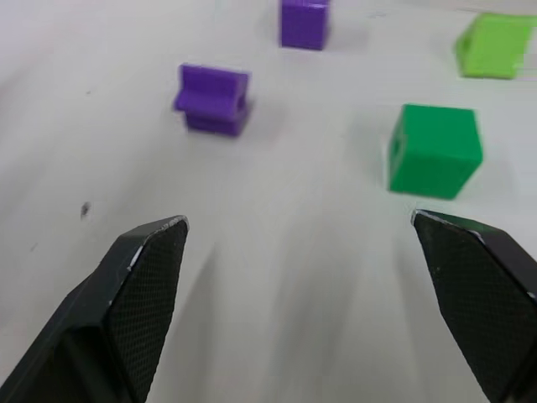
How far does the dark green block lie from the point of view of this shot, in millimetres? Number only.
125
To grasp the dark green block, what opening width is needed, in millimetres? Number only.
38
